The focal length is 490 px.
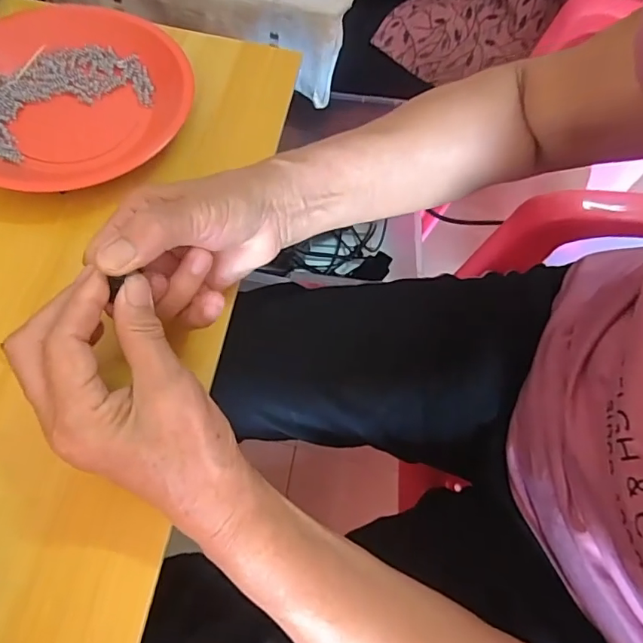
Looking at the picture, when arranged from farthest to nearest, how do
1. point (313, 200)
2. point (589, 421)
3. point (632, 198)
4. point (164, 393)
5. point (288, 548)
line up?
1. point (632, 198)
2. point (589, 421)
3. point (313, 200)
4. point (288, 548)
5. point (164, 393)

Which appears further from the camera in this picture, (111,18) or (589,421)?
(111,18)

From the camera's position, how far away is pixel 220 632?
0.29m

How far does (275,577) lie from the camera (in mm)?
232

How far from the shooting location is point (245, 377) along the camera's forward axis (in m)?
0.34

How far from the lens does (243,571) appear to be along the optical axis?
233mm

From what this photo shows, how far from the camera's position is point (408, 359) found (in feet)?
1.33

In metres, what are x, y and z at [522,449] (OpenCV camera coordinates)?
(0.148, 0.094, 0.402)

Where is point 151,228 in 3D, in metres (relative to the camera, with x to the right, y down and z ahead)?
(-0.083, -0.045, 0.226)

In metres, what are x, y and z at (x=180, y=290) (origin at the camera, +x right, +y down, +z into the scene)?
(-0.078, -0.017, 0.261)

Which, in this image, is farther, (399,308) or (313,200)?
(399,308)

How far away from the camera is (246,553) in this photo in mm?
231

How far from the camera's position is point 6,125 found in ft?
1.11

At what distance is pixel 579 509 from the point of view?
0.35 metres

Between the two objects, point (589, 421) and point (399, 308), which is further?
point (399, 308)

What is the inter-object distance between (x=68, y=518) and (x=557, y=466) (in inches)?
12.31

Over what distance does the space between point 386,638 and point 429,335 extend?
23.2 cm

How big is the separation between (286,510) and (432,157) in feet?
0.80

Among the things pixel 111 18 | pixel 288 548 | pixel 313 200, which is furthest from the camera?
pixel 111 18

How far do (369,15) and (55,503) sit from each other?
2.203 feet

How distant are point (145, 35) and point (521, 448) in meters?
0.45

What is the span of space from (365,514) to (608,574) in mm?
433

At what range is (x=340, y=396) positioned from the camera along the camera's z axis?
0.39m
